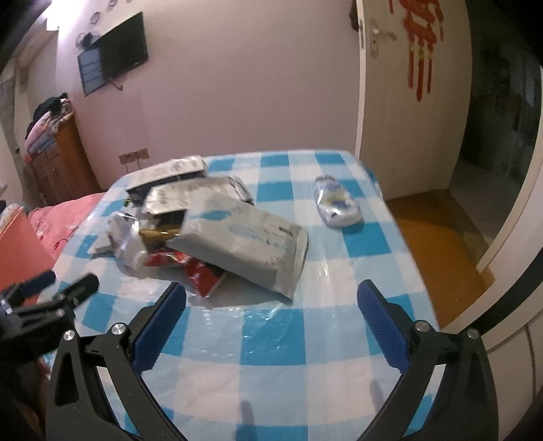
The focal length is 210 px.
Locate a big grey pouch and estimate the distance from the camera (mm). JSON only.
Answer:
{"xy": [244, 244], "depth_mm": 197}

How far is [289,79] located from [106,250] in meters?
1.284

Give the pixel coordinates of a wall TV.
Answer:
[115, 64]

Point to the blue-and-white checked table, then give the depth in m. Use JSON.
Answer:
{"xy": [271, 339], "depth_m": 0.165}

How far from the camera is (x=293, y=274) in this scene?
20.6 centimetres

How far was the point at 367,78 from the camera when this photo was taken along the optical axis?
0.696 metres

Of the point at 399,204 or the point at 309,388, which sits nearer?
the point at 309,388

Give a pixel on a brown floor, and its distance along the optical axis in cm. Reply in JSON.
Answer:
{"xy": [437, 251], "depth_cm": 92.3}

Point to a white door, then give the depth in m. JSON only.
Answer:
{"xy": [410, 118], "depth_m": 0.865}

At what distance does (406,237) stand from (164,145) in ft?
5.833

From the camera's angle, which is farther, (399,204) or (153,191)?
(399,204)

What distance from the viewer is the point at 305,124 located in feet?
4.121

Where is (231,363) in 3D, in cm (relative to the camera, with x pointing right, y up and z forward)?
(-3.7, -11.9, 15.0)

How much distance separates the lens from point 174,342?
0.162m

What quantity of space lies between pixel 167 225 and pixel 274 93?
1.226 m

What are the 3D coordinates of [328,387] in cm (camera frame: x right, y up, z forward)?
(4.4, -13.1, 12.8)

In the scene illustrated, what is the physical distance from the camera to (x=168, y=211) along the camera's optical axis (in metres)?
0.223

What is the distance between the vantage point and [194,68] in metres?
0.979

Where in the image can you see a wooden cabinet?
(57, 166)

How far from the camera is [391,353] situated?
6.2cm

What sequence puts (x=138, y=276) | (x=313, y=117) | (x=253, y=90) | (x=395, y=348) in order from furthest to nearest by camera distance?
(x=313, y=117), (x=253, y=90), (x=138, y=276), (x=395, y=348)

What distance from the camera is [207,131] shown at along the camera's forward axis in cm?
130.4

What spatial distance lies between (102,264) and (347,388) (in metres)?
0.350
